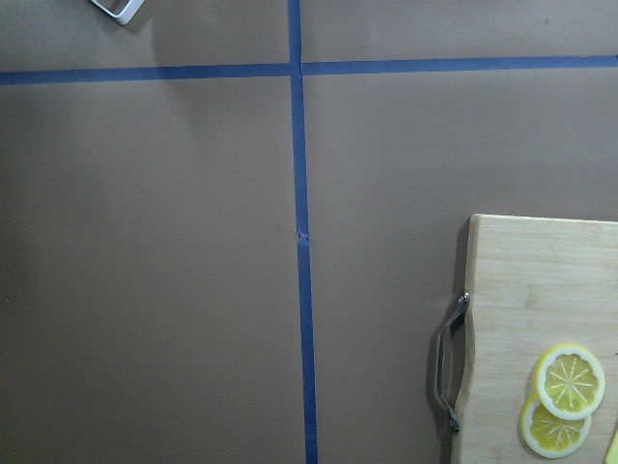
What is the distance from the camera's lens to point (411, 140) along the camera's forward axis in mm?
370

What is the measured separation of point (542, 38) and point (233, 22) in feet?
0.834

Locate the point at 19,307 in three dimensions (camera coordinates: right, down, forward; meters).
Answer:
(-0.236, 0.060, 0.365)

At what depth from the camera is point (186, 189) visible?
0.366 meters

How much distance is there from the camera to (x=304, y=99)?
1.201 feet

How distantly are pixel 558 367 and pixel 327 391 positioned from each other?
0.188 m

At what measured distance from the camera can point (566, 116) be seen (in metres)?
0.373

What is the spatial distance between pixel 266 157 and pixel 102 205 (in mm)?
138

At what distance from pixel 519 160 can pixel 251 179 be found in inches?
8.79

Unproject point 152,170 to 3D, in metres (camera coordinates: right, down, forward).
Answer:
(-0.128, -0.052, 0.364)

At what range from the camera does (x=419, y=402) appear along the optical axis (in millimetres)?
380

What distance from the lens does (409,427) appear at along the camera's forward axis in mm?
381

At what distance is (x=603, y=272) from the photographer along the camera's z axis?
36.4 centimetres

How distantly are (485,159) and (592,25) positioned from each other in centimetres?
14.3

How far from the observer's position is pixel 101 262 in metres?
0.366

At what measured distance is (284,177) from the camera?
36.8cm

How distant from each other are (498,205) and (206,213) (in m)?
0.242

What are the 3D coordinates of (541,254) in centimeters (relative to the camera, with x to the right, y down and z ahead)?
(18.7, 1.6, 36.2)
